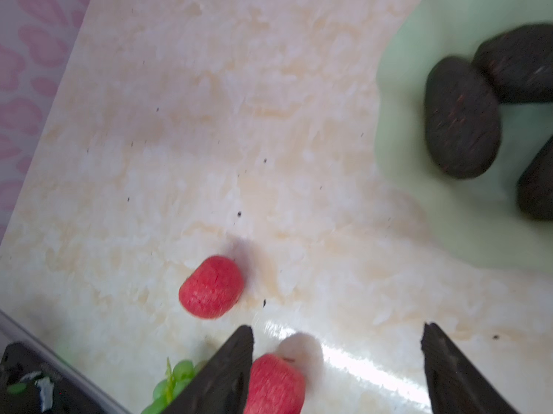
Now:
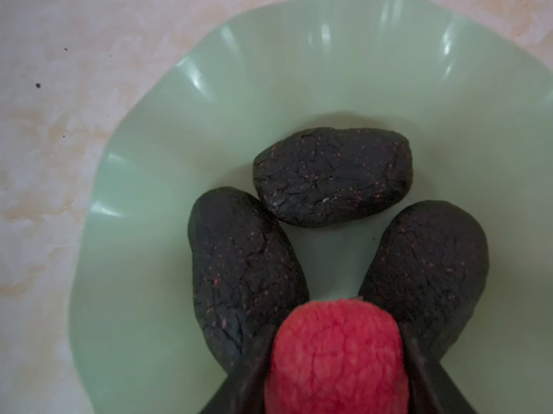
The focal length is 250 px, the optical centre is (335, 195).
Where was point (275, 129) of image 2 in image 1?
[497, 28]
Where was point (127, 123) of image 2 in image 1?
out of view
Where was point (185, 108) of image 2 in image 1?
out of view
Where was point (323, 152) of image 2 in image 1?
[548, 37]
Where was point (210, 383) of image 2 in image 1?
[423, 171]
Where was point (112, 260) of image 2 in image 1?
[392, 79]
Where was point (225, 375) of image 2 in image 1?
[429, 173]
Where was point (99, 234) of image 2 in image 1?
[388, 64]
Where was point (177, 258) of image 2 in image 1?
[414, 97]
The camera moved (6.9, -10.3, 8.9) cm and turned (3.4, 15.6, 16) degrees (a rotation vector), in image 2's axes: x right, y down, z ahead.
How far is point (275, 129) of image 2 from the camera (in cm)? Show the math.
Match in image 1: (497, 28)
Lens distortion: small, but non-square pixels can throw off triangulation
Estimated depth: about 14.7 cm
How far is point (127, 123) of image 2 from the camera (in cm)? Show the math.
Match in image 1: out of view, so can't triangulate
Estimated depth: about 11.2 cm
